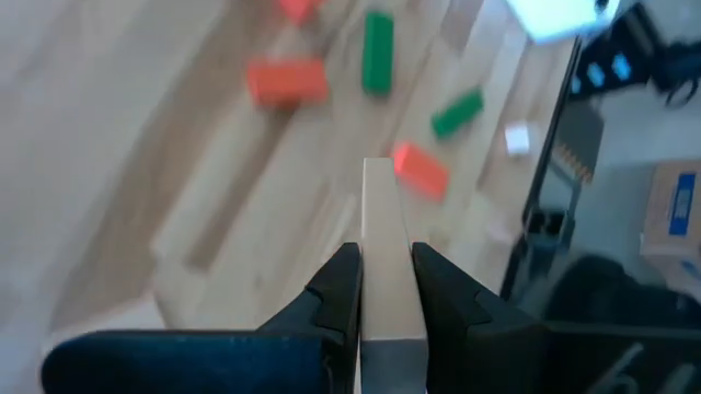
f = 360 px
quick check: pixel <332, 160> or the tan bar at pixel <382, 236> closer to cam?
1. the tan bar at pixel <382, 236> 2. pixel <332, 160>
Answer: 1.
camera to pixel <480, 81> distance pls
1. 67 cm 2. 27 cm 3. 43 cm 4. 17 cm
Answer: 3.
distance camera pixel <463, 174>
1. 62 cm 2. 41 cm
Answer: 2.
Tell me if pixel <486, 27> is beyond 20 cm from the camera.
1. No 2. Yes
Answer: 2.
